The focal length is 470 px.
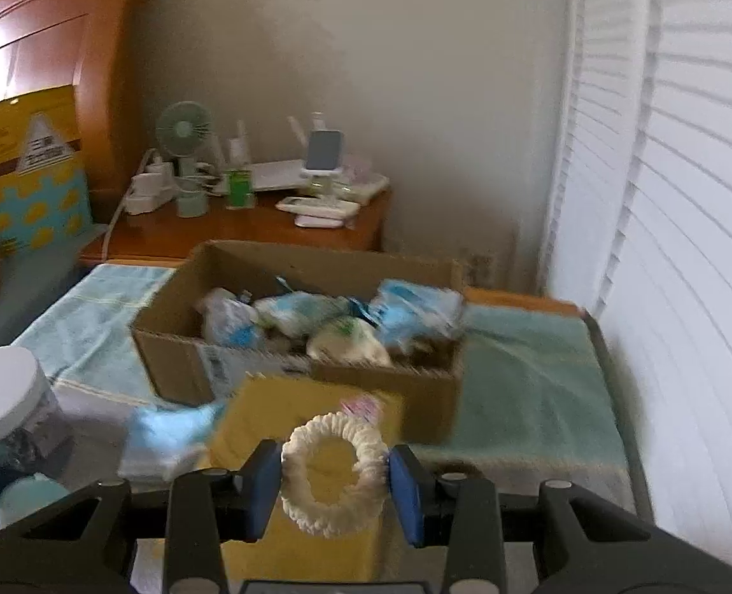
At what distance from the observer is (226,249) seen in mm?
410

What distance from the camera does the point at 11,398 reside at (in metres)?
0.234

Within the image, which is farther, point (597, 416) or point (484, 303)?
point (484, 303)

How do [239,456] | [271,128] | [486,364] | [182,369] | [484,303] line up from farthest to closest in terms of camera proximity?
1. [271,128]
2. [484,303]
3. [486,364]
4. [182,369]
5. [239,456]

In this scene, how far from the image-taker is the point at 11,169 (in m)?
0.687

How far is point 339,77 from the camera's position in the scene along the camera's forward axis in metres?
0.893

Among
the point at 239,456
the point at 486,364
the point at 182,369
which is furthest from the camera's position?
the point at 486,364

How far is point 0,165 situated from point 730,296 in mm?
1020

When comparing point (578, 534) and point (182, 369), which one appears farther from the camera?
point (182, 369)

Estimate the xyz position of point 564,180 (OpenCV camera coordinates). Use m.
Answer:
(0.371, -0.223, 0.823)

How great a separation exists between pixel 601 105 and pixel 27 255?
3.340 ft

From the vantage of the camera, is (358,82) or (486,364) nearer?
(486,364)

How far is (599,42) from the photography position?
57.3 centimetres

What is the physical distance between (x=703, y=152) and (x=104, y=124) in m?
0.947

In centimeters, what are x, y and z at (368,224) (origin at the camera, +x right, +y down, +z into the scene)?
(0.4, -12.2, 80.0)

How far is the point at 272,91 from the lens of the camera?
926 mm

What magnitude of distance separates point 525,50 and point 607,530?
0.933m

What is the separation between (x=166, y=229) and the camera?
778 mm

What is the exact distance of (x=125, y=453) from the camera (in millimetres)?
270

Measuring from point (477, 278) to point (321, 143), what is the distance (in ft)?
1.595

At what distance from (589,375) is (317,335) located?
22.7 centimetres

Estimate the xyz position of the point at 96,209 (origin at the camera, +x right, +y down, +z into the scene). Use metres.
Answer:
(-0.560, -0.197, 0.876)

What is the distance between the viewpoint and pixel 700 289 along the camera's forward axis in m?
0.252
